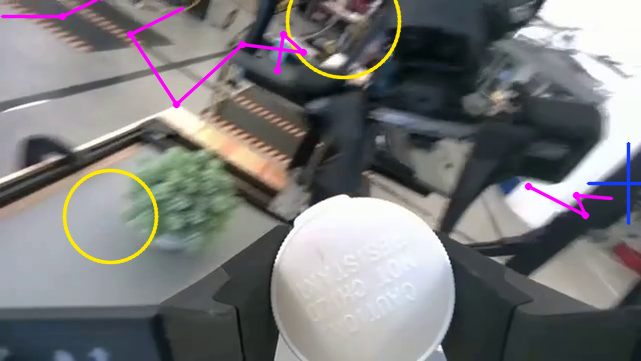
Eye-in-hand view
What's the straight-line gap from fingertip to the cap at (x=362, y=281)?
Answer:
about 3.4 cm
